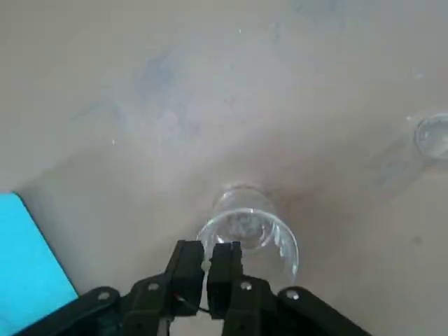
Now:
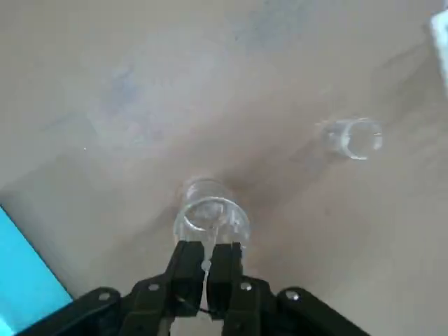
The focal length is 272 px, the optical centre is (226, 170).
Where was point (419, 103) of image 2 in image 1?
out of view
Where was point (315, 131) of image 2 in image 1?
[403, 129]
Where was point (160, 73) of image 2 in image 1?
[204, 52]
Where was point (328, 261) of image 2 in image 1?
[416, 308]
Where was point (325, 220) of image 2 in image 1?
[413, 250]
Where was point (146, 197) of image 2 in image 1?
[180, 204]
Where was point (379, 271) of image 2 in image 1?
out of view
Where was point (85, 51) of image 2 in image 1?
[119, 28]
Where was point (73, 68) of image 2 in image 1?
[105, 49]
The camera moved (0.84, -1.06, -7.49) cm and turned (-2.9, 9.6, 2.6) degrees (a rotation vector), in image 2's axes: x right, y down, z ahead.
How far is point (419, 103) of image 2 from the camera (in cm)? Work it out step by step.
In image 1: out of view, so can't triangulate
Estimated depth ≈ 39.0 cm
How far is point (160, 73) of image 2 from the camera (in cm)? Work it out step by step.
In image 1: (204, 52)
Lens distortion: small
With the camera's turn undone = (204, 52) rotated by (2.9, -9.6, -2.6) degrees = (150, 34)
Parallax in y = 34 − 73 = -39 px
Pixels from centre = 34 − 170 = -136 px
Depth = (focal length × move down − pixels from centre × move ahead) / parallax = (272 × (-1.06) − (-136) × (-7.49)) / (-39) = (-288.32 − 1018.64) / (-39) = -1306.96 / (-39) = 33.5 cm
